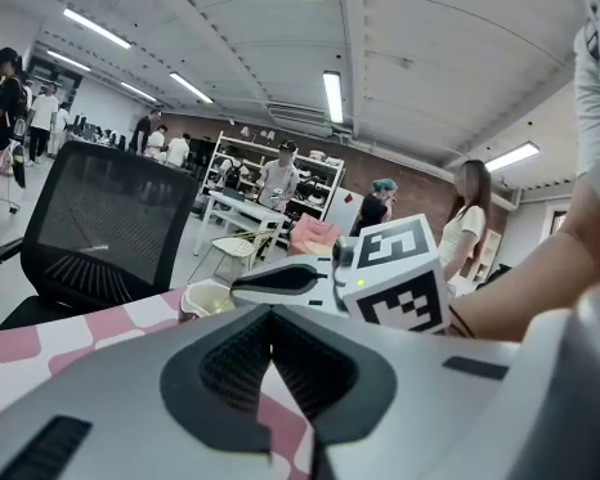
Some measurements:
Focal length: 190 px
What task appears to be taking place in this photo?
Someone appears to be operating hand-held grippers at a table with a checked cloth.
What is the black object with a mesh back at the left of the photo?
An office chair
Where along the depth axis is point [146, 98], counting from the camera? Don't use digits.
Three hundred thirty-five centimetres.
What distance separates point [256, 40] from the camera? Don't use digits.
One hundred seventy-five centimetres.
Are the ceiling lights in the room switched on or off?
The ceiling lights are switched on.
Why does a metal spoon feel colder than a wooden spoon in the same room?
Metal conducts heat away from the hand more quickly than wood does.
Between the spot located at [206, 299] and point [183, 354], which is nearer the lens?
Point [183, 354].
